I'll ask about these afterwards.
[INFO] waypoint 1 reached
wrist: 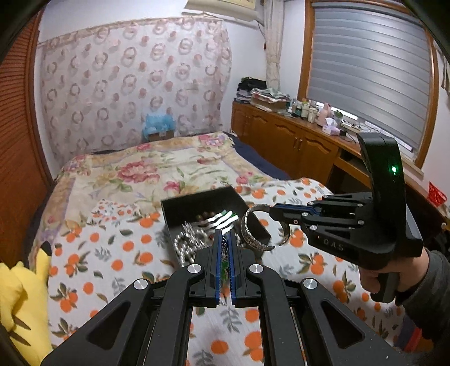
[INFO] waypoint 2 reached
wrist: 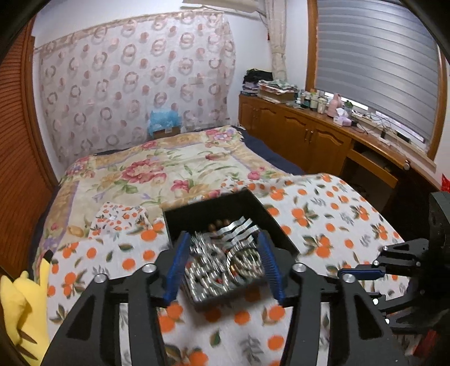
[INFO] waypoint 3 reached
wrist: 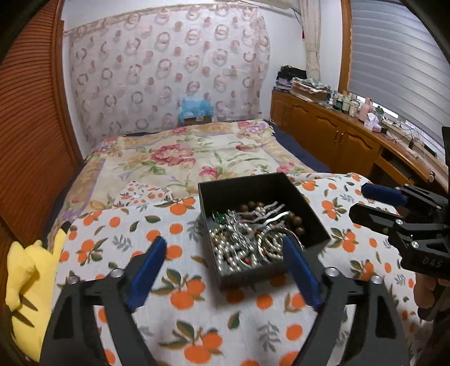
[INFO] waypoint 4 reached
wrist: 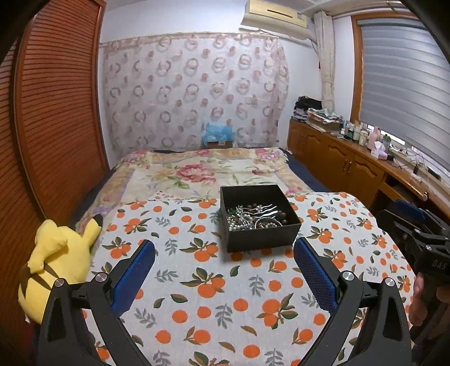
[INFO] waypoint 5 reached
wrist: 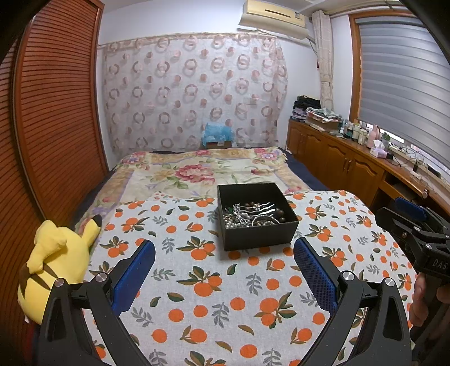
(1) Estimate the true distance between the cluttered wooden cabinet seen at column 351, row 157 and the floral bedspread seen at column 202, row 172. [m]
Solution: ~1.27 metres
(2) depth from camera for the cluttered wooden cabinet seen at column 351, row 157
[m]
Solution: ~1.20 metres
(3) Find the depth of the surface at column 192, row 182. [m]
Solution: ~1.04 metres
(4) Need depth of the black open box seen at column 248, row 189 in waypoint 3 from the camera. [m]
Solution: ~0.25 metres
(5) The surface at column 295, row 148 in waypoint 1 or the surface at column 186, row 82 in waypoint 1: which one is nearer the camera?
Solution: the surface at column 295, row 148 in waypoint 1
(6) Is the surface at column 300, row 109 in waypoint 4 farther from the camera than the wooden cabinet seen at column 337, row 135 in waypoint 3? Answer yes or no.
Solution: yes
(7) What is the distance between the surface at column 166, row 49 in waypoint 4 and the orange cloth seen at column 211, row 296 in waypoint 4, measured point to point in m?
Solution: ~2.22 metres
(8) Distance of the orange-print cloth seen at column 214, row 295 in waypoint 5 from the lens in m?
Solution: ~0.22 metres
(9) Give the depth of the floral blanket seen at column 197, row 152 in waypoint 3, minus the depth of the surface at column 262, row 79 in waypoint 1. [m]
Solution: -0.98 metres
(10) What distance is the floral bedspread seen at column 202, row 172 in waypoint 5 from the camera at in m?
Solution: ~1.17 metres
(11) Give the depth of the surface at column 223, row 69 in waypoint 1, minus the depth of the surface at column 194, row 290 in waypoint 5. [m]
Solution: 1.52 metres
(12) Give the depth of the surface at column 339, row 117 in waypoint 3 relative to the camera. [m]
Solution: ~1.11 metres
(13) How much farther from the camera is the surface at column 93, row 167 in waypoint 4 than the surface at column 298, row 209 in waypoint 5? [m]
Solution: 0.52 metres
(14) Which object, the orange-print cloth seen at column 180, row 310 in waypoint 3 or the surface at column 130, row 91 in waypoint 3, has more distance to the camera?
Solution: the surface at column 130, row 91 in waypoint 3
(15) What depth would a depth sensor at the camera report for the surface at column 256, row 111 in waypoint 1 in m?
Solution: ~1.78 metres
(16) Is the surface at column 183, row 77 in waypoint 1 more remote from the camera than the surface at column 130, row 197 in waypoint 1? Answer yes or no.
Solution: yes
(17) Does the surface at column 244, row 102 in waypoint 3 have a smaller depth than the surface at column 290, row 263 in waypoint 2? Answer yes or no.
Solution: no
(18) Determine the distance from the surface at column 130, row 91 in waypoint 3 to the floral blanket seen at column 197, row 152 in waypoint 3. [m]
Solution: ~1.27 metres
